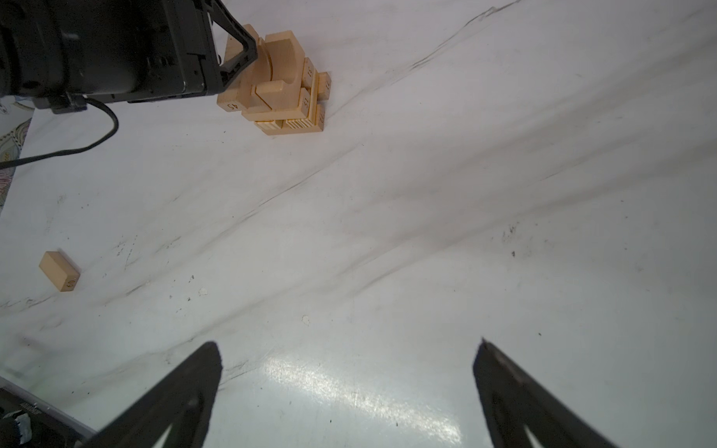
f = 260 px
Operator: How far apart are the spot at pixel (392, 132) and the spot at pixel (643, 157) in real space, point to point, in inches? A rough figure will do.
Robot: 8 inches
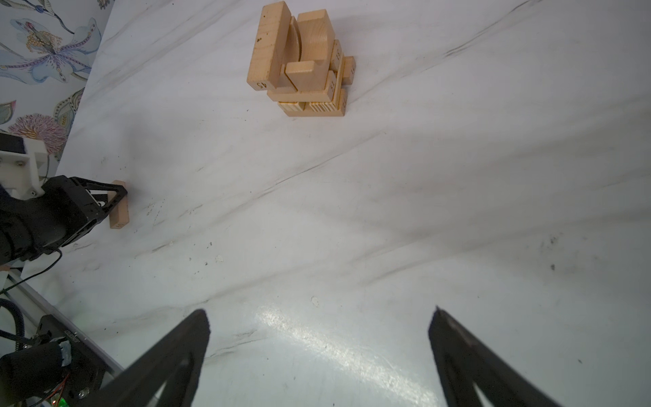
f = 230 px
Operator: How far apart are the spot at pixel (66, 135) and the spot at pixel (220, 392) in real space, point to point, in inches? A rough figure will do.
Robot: 27 inches
